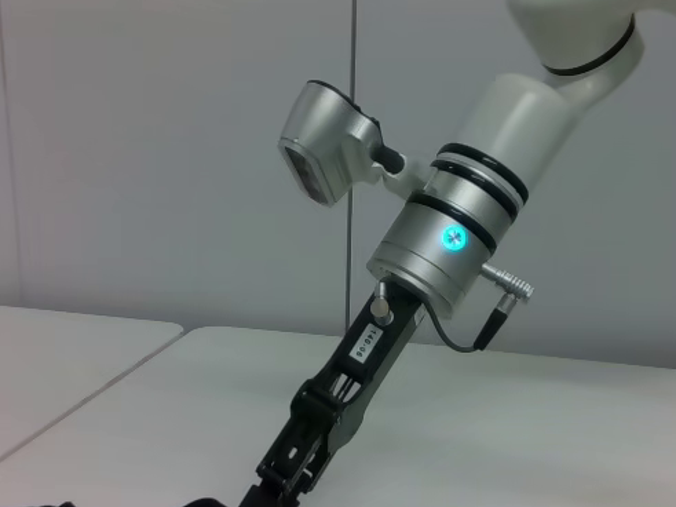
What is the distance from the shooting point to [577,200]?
77.6 centimetres

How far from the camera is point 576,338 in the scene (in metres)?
0.81

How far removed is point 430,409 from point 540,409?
0.09 m

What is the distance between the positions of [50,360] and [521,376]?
0.42m

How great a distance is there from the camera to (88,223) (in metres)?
0.89

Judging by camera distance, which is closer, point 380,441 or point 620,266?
point 380,441

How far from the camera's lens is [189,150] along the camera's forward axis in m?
0.84

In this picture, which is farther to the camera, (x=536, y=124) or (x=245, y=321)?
(x=245, y=321)

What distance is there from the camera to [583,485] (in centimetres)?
53.8

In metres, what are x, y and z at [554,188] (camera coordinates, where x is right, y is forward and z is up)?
(0.197, 0.778, 0.059)

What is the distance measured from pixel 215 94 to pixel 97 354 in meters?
0.28

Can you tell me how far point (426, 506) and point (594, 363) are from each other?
323 millimetres

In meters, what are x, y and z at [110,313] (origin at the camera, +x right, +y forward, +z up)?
(-0.248, 0.907, -0.065)

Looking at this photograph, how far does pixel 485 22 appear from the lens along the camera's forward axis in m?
0.76

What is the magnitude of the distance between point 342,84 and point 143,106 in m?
0.20

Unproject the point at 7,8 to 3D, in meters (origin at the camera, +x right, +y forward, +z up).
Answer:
(-0.331, 0.847, 0.245)

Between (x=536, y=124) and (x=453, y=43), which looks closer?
(x=536, y=124)

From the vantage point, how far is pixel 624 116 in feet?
2.46

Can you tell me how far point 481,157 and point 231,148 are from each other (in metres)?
0.42

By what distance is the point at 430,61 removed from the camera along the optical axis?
77.6 cm

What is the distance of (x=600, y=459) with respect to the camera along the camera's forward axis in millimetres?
575
